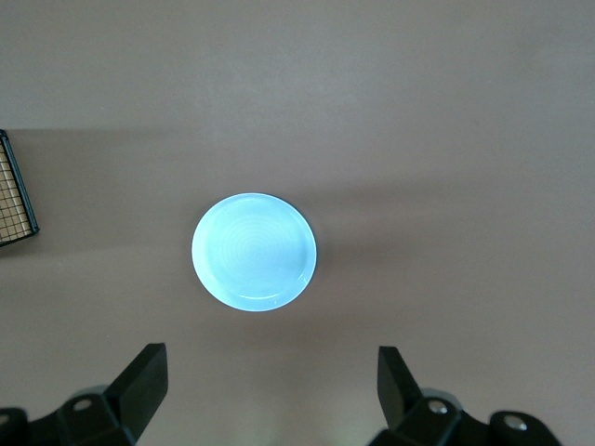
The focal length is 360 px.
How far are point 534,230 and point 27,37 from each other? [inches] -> roughly 30.3 in
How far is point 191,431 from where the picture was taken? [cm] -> roughly 63.7 cm
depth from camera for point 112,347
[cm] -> roughly 59.8 cm
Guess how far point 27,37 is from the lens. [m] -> roughly 0.482 m
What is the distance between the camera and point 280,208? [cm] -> roughly 53.2 cm
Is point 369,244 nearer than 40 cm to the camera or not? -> no
